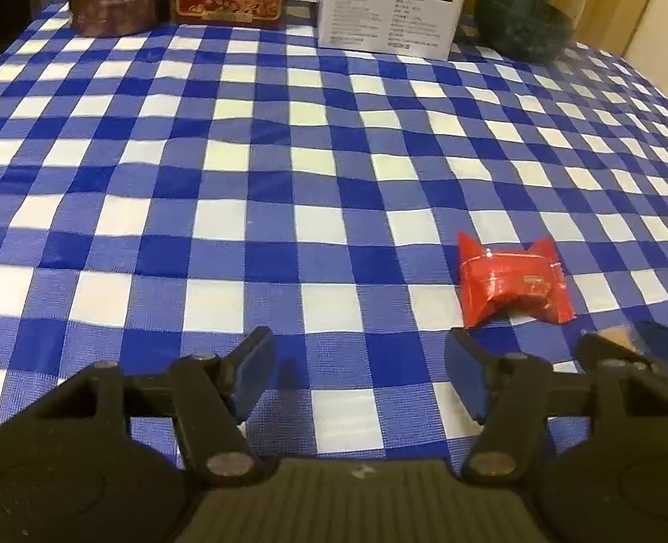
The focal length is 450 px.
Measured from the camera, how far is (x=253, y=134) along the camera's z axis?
288 millimetres

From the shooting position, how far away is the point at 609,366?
0.09 metres

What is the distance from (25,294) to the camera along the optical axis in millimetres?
183

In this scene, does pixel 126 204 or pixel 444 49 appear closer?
pixel 126 204

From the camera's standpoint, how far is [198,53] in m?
0.35

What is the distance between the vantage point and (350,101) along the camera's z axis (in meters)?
0.33

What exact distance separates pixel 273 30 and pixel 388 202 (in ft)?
0.84

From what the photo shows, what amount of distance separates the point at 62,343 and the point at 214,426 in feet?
0.47

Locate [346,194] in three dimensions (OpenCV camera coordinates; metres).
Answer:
(0.007, -0.046, 0.267)

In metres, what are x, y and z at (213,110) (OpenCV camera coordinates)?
(-0.088, -0.113, 0.298)

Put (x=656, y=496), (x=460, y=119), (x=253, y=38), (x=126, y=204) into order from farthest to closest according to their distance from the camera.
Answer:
(x=253, y=38), (x=460, y=119), (x=126, y=204), (x=656, y=496)

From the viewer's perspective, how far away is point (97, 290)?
0.639 feet

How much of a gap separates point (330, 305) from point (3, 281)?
0.558ft

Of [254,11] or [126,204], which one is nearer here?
[126,204]

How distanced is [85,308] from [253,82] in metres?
0.23

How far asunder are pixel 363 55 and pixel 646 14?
53.9 centimetres

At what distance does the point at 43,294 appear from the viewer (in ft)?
0.61

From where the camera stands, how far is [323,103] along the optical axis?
0.33 metres

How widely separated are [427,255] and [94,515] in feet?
0.72

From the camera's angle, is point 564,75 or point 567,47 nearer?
point 564,75

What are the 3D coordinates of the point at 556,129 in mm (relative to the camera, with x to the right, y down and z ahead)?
(205, -128, 362)

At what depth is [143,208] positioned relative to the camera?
0.759 ft

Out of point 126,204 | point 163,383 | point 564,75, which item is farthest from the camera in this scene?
point 564,75
